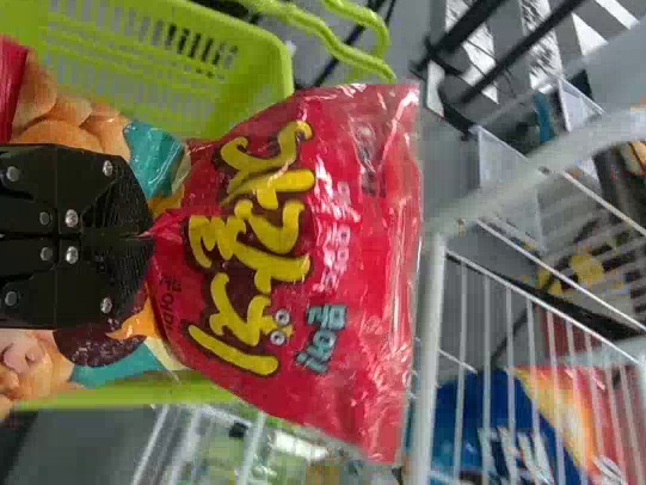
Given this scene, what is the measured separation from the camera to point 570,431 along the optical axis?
15.38 inches

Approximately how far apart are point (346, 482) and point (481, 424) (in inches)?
5.92

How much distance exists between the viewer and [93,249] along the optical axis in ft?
0.437

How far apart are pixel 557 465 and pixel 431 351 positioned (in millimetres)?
162

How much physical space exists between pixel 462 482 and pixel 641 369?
0.202m

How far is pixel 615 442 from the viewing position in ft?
1.293

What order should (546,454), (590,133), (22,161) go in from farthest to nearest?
(546,454)
(590,133)
(22,161)

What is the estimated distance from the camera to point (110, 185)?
14.1 cm

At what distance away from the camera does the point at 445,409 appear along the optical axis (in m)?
0.409

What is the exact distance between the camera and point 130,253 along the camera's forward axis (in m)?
0.146

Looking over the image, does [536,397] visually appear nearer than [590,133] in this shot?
No

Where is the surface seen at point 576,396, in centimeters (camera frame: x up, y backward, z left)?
(-13.3, -41.1, -21.8)

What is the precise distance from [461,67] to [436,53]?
0.181m

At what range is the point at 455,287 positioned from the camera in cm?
181.5

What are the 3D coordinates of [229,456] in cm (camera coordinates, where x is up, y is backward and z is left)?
(-31.2, -68.3, 13.5)

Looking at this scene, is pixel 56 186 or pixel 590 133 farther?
pixel 590 133

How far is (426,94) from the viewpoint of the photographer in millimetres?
2346
